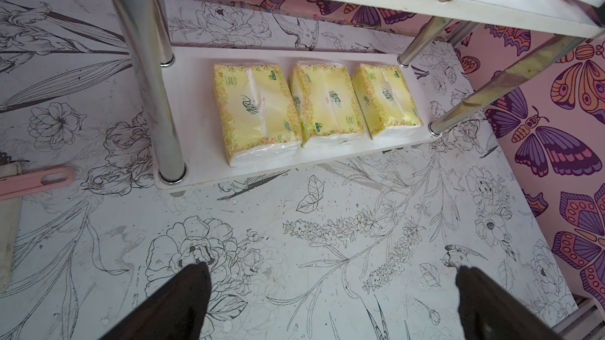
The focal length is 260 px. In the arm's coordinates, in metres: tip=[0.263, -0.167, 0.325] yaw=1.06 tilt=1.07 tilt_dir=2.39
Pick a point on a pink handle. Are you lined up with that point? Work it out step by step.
Pink handle: pixel (22, 181)
Where the gripper would land if lowered vertically: (236, 297)
Offset right in the image ≈ -0.250 m
Offset up in the image ≈ 0.103 m
Image right, in the arm's axes = (cos(yaw), sin(yaw)) = (cos(1.06), sin(1.06)) = (0.489, 0.872)
Image up, in the arm's axes = (-sin(yaw), cos(yaw)) = (-0.872, 0.489)
Move = offset right × image right + offset up × image up = -0.250 × (0.489, 0.872) + 0.103 × (-0.872, 0.489) = (-0.212, -0.168) m
Goal = tip + move = (0.263, -0.167) + (-0.212, -0.168) = (0.051, -0.335) m
Length of the move = √((-0.212)² + (-0.168)²) = 0.270 m
Lined up (within 0.02 m)? 0.270 ≥ 0.02, so no
